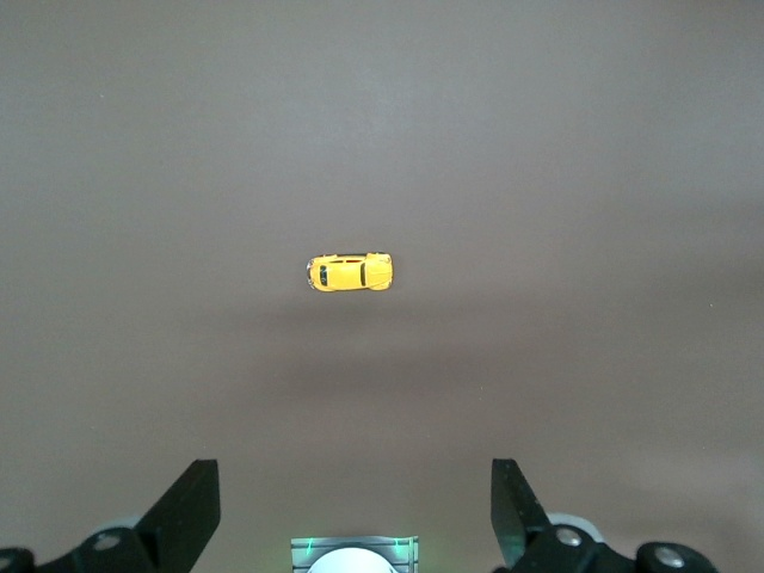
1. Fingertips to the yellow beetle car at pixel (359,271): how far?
My estimate: 43.1 centimetres.
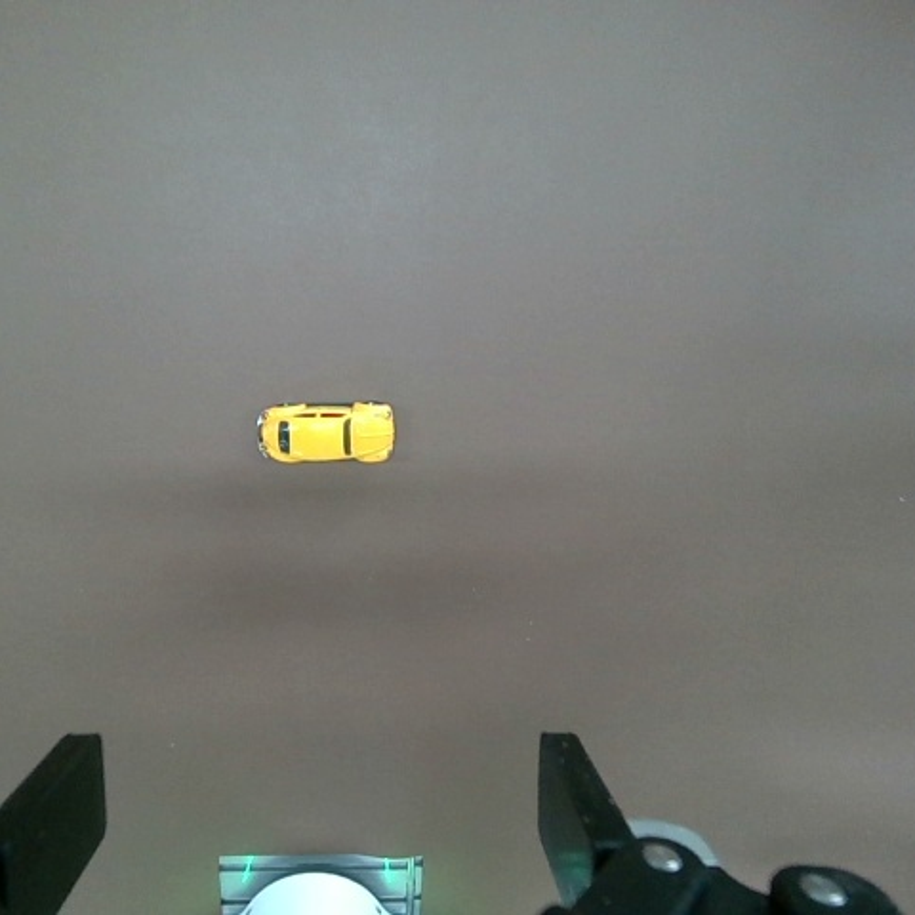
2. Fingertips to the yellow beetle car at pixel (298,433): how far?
My estimate: 42.6 centimetres.
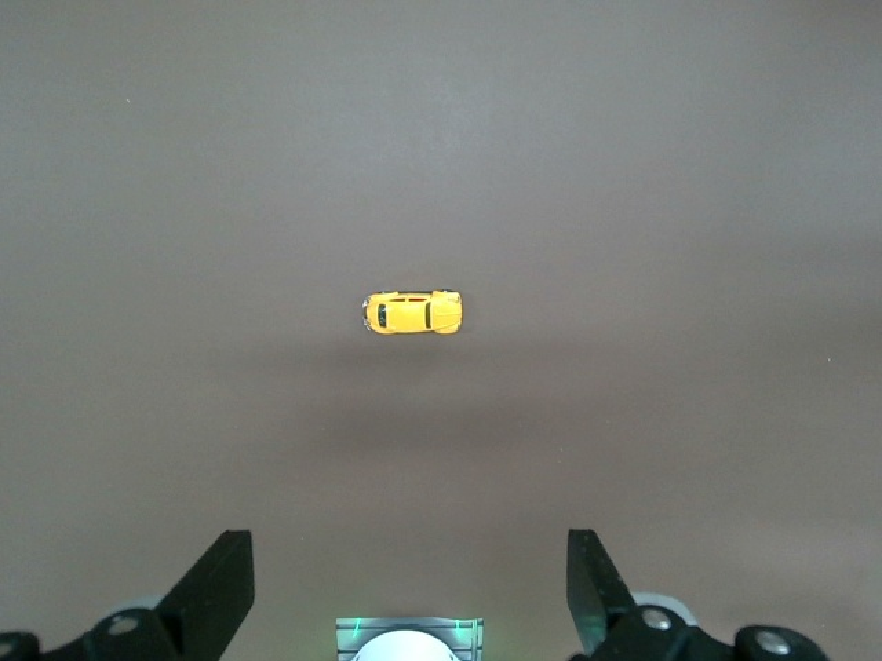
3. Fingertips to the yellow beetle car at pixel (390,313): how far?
My estimate: 42.6 centimetres.
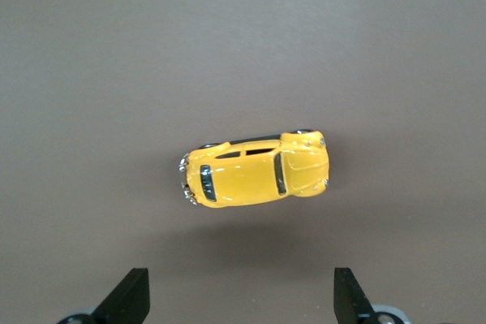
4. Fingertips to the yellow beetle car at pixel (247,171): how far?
My estimate: 6.8 centimetres.
